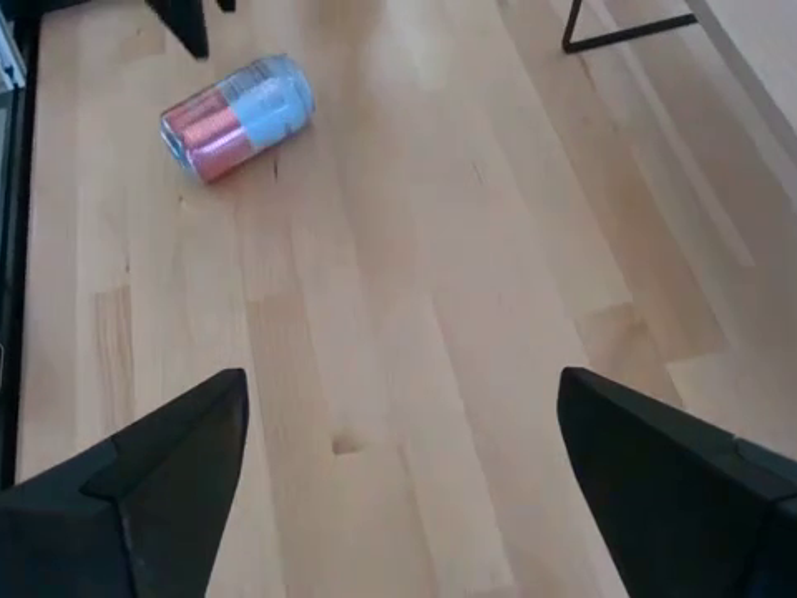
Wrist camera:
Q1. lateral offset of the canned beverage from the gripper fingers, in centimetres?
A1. left: 9.5 cm

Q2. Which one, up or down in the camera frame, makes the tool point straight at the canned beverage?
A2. up

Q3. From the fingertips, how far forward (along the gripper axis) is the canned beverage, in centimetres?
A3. 36.5 cm

